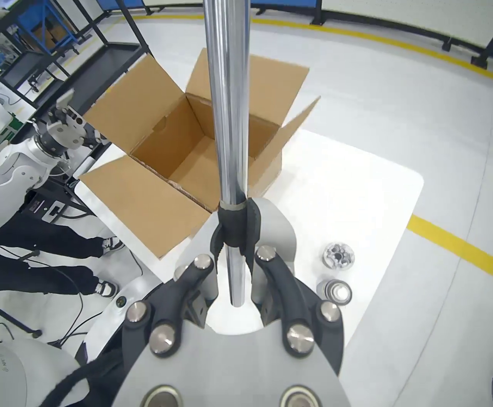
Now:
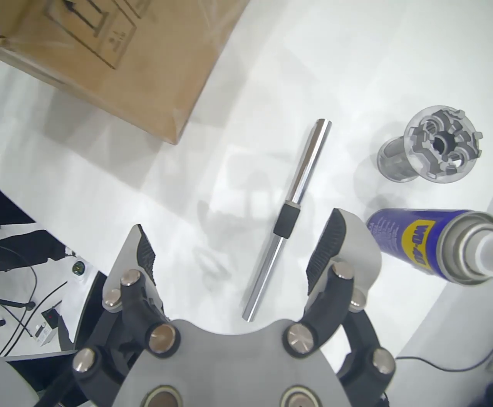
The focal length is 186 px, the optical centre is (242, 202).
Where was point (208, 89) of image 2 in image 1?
hidden
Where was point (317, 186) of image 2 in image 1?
[295, 266]
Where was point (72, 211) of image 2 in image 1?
[168, 257]
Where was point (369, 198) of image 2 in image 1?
[318, 275]
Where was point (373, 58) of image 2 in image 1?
[324, 212]
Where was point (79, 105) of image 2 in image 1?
hidden
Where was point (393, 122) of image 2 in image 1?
[331, 242]
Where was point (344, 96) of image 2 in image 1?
[310, 227]
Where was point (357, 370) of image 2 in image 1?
on the gripper
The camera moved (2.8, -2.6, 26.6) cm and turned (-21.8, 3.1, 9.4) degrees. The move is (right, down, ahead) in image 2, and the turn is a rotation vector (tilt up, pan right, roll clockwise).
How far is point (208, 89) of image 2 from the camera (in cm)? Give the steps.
Same point in image 1: hidden, so can't triangulate
Depth by eye ≈ 22.1 cm
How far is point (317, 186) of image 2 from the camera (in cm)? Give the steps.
Same point in image 1: (295, 266)
Lens distortion: small
Without the rotation = (295, 266) rotated by (21.8, -3.1, -9.4) degrees = (286, 185)
Disparity in x = 286 - 317 = -31 px
Pixels from centre = 286 - 242 = 44 px
Depth = (focal length · move right - pixels from centre · move ahead) / disparity = (186 · 2.8 - 44 · 26.6) / (-31) = (520.8 - 1170.4) / (-31) = -649.6 / (-31) = 21.0 cm
